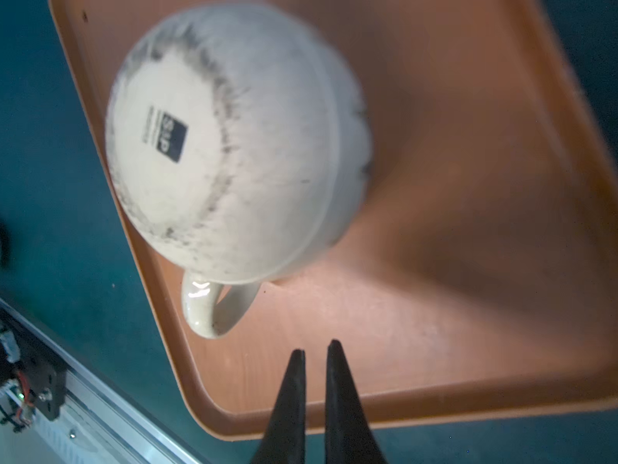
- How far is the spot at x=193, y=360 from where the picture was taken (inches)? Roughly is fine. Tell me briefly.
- Depth: 8 in.
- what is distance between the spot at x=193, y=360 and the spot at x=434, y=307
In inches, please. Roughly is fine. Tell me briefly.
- approx 7 in
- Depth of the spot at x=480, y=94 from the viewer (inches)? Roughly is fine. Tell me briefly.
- 5 in or so.
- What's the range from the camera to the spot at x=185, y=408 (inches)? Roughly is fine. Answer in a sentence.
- The camera is 9 in from the spot at x=185, y=408.
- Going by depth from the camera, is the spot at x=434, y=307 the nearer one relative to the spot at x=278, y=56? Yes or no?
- No
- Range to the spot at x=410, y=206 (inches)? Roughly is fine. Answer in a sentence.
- It's roughly 5 in from the lens.
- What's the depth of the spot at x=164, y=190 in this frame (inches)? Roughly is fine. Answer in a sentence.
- I'd say 3 in.
